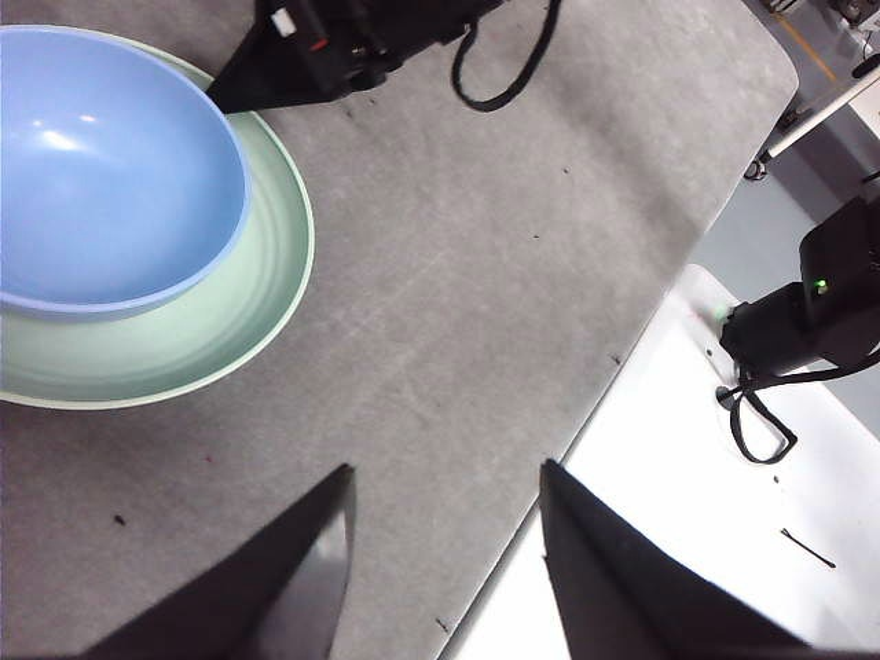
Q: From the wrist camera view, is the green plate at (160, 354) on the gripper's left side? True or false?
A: true
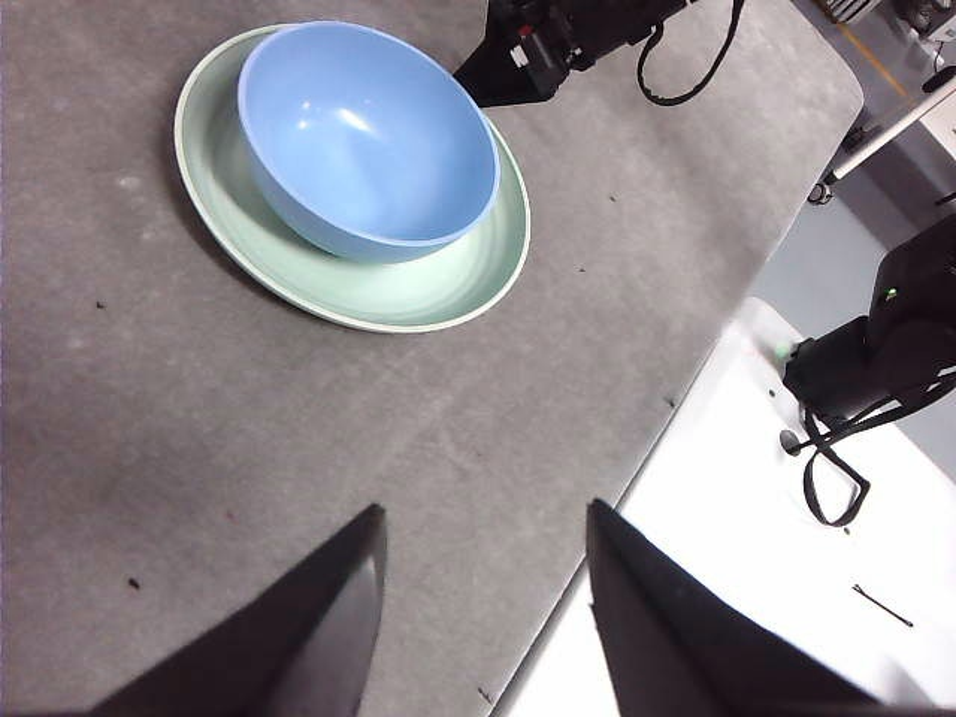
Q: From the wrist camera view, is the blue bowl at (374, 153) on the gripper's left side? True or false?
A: true
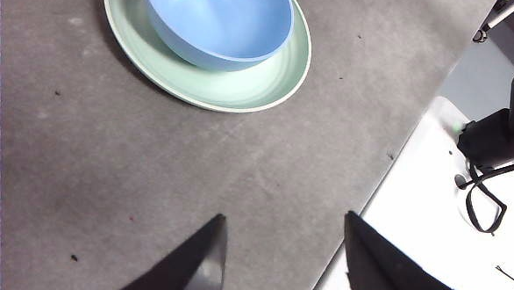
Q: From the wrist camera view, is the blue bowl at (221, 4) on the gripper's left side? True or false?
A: true
